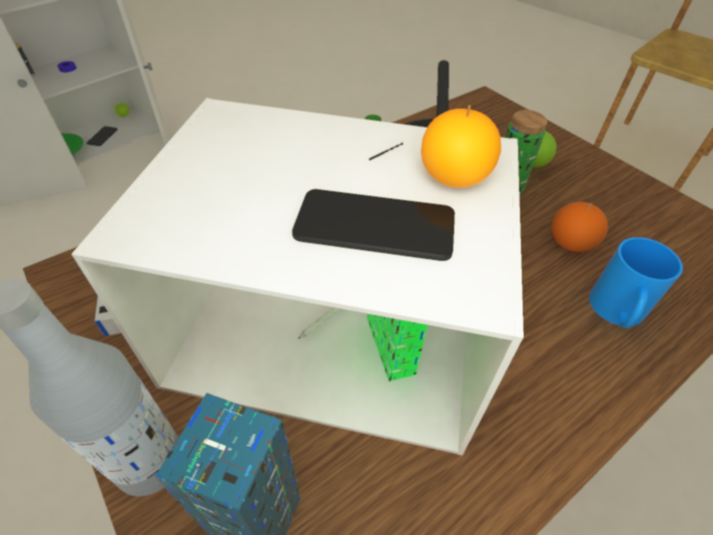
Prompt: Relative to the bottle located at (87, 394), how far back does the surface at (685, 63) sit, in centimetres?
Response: 146 cm

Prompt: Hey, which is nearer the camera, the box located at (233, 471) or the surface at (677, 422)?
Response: the box located at (233, 471)

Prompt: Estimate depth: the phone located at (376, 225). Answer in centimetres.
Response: 43 cm

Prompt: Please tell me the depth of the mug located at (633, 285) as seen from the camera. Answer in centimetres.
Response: 61 cm

